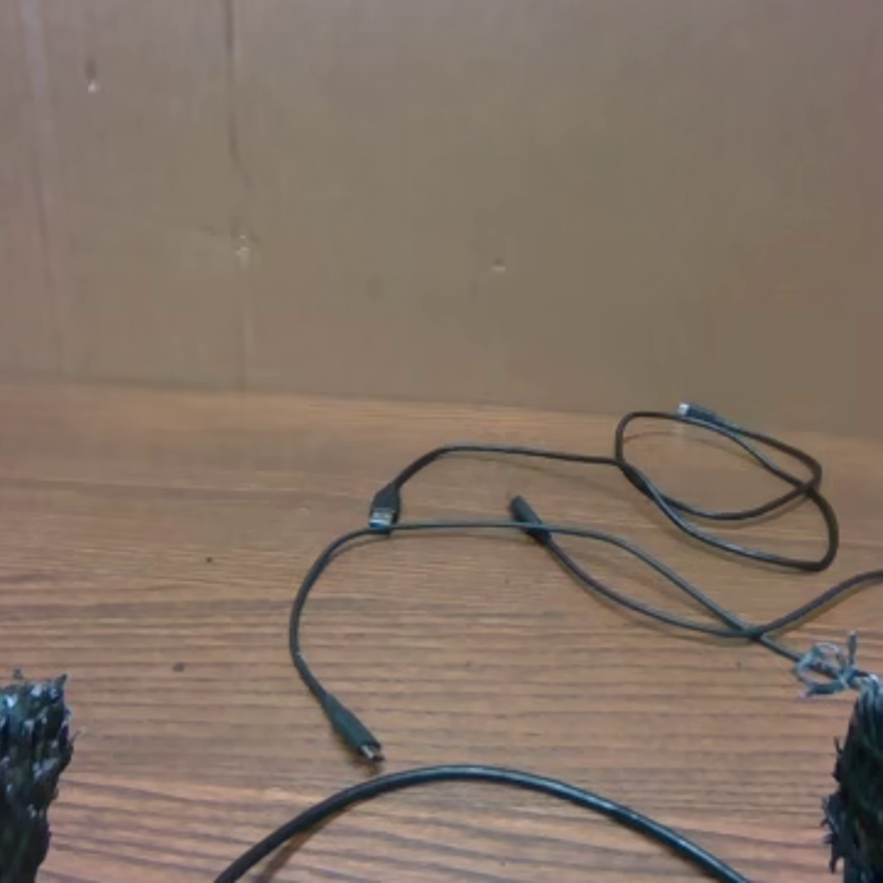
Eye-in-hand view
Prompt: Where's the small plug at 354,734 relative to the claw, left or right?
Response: left

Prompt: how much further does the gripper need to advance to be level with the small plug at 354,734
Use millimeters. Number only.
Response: 166

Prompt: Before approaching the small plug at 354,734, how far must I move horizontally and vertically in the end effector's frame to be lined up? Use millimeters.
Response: left: 43, then down: 167

